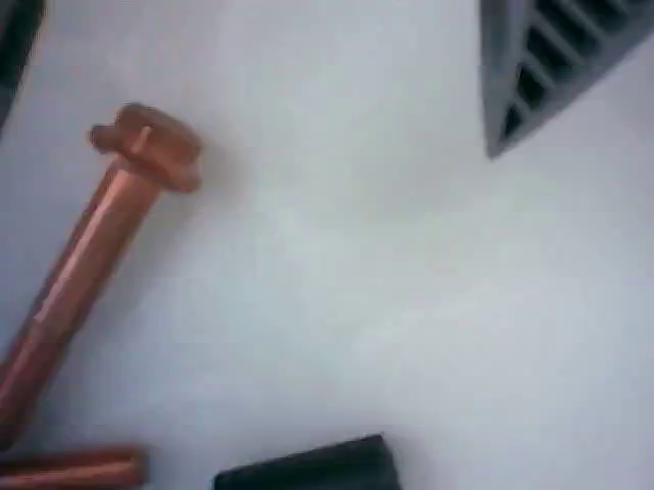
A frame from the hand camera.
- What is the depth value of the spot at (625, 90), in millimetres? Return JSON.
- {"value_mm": 195}
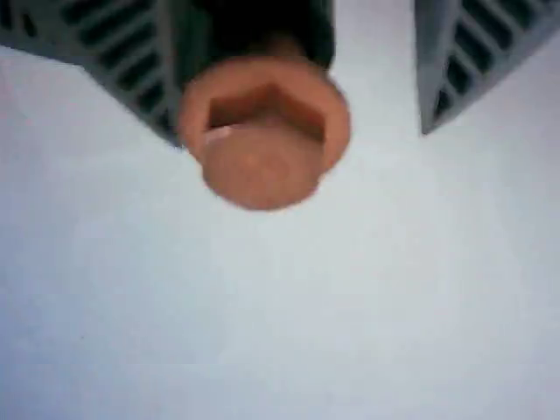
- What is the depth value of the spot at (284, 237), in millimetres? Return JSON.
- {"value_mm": 215}
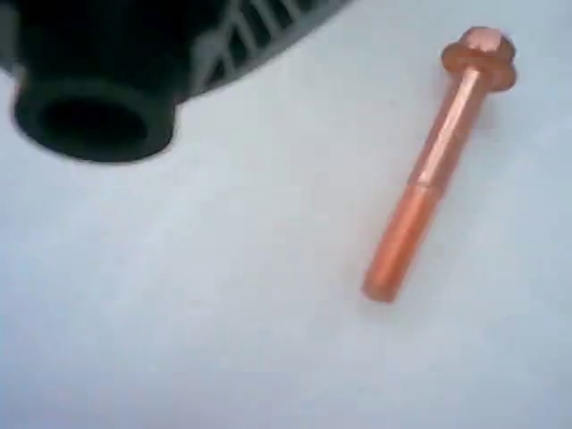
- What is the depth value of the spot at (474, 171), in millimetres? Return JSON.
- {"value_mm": 233}
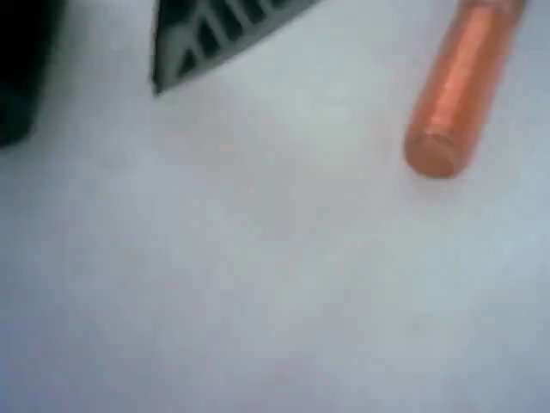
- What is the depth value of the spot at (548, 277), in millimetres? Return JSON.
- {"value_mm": 150}
